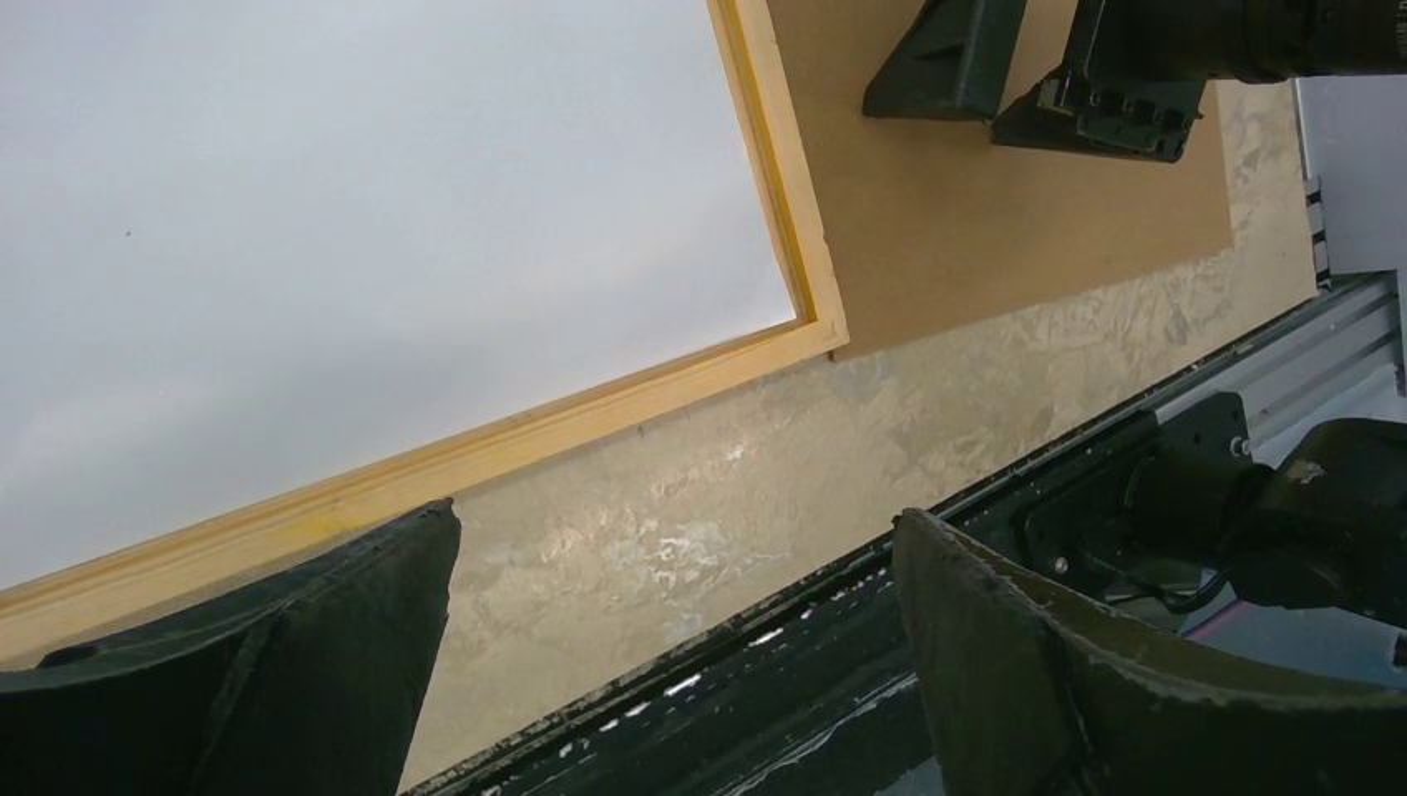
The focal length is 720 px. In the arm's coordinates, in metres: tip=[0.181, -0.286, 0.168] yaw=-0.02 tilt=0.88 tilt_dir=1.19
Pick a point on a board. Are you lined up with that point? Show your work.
Board: at (412, 236)
Where the gripper would land, going straight down: (545, 454)
Gap right in the image ≈ -0.048 m
Gap up in the image ≈ 0.082 m
Image right, in the arm's axes = (cos(yaw), sin(yaw)) = (cos(-0.02), sin(-0.02)) = (1.000, -0.020)
Image up, in the arm's axes = (-sin(yaw), cos(yaw)) = (0.020, 1.000)
Move = gap right · image right + gap up · image up = -0.048 · (1.000, -0.020) + 0.082 · (0.020, 1.000) = (-0.046, 0.083) m
Target = tip + move = (0.181, -0.286) + (-0.046, 0.083) = (0.135, -0.203) m
Distance to move = √((-0.046)² + 0.083²) = 0.095 m
Lined up (within 0.02 m)? 0.095 ≥ 0.02, so no
